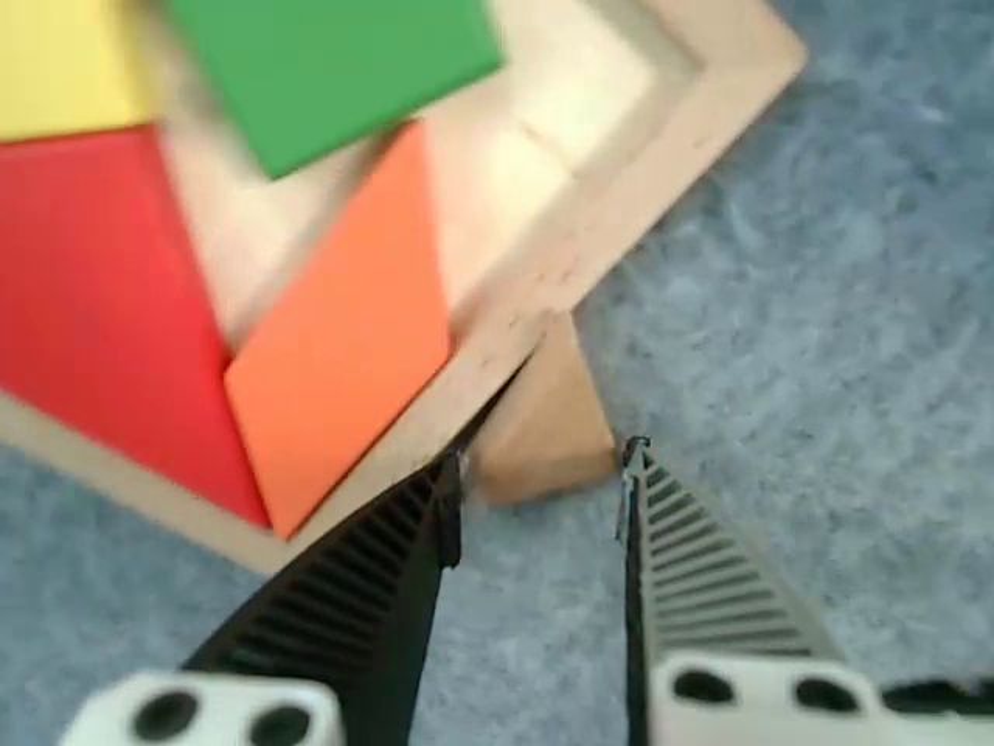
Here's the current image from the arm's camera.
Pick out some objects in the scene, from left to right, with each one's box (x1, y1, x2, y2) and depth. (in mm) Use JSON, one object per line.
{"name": "yellow block", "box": [0, 0, 154, 141], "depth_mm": 89}
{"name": "red triangle block", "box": [0, 126, 267, 525], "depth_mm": 106}
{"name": "wooden puzzle tray", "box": [0, 0, 805, 572], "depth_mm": 100}
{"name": "green block", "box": [169, 0, 502, 177], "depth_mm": 90}
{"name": "orange parallelogram block", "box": [225, 123, 450, 536], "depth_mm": 109}

